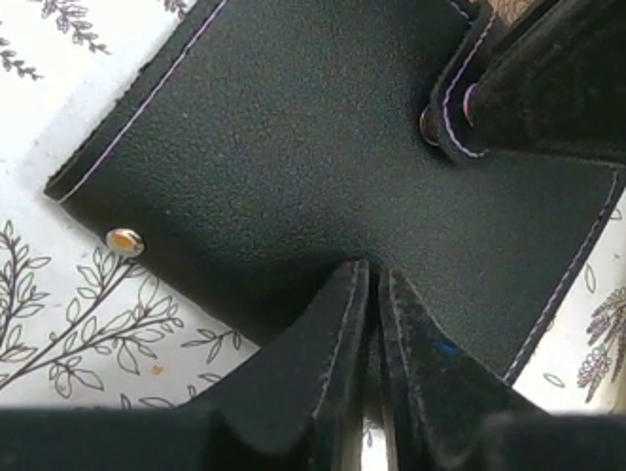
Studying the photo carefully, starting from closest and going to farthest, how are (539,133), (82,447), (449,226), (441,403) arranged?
(82,447) → (441,403) → (539,133) → (449,226)

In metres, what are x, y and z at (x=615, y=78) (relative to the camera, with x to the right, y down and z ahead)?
(0.049, -0.026, 0.116)

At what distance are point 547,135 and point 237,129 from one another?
2.22 inches

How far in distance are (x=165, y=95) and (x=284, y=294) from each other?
0.044 meters

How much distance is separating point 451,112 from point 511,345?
0.188 feet

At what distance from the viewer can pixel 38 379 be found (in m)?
0.143

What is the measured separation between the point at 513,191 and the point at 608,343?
0.069 m

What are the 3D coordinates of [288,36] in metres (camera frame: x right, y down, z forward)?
(-0.004, -0.037, 0.137)

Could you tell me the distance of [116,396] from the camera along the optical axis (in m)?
0.150

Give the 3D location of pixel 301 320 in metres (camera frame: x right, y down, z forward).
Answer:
(-0.001, 0.013, 0.112)

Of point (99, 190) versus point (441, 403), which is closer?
point (441, 403)

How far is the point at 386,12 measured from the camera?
0.141 m

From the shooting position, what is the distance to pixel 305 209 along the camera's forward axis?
0.144 meters

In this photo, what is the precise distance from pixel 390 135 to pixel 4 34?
2.84 inches

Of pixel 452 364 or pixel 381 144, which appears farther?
pixel 381 144

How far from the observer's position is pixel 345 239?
5.82 inches

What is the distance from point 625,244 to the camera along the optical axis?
198 millimetres

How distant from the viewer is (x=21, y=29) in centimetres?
13.3

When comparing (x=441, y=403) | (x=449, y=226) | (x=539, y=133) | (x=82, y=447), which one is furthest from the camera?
(x=449, y=226)

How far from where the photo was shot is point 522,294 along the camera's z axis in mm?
166

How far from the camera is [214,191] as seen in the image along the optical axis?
139 millimetres
